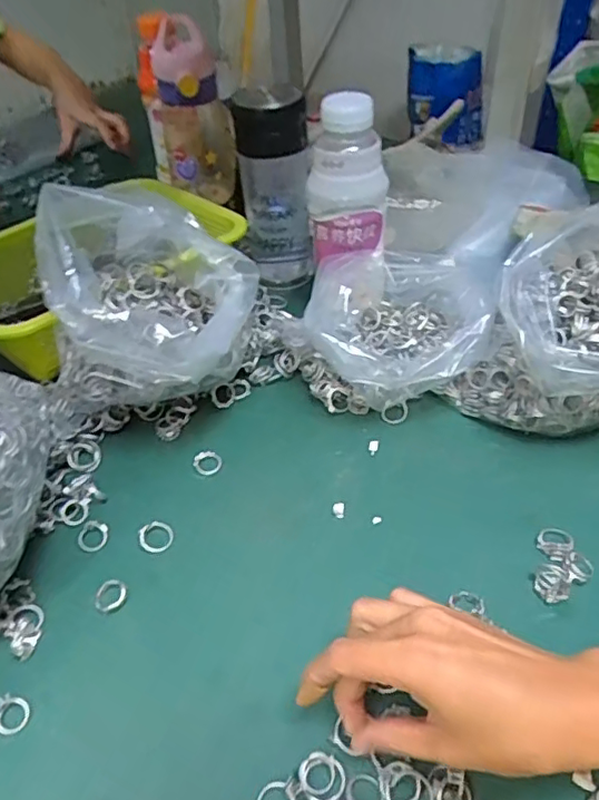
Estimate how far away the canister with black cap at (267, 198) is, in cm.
60.4
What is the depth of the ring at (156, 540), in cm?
43.1
